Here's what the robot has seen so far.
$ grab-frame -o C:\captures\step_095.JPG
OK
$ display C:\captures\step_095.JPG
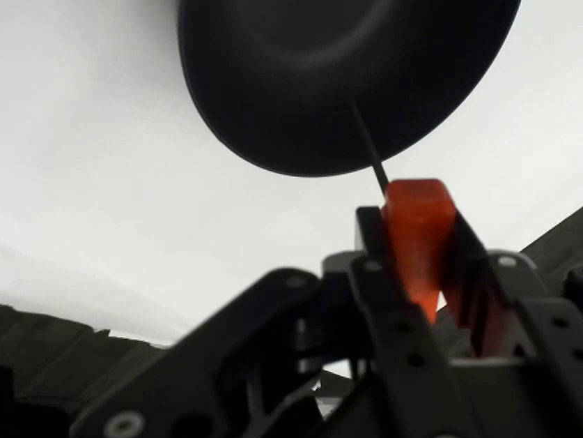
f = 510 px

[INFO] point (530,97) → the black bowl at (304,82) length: 19.9cm
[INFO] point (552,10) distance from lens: 34.4cm
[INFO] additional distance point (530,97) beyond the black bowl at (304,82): 8.2cm
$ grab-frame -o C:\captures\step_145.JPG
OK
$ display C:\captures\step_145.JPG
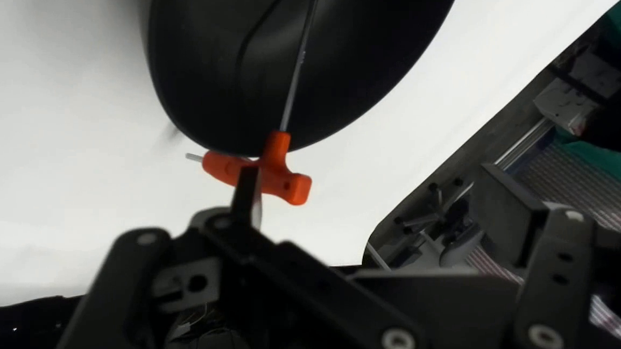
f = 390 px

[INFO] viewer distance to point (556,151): 226.4cm
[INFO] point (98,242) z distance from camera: 33.7cm
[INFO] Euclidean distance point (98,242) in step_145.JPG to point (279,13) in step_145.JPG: 24.3cm
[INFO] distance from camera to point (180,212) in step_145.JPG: 36.1cm
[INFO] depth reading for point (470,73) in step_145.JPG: 41.6cm
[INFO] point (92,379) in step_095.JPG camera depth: 197.8cm
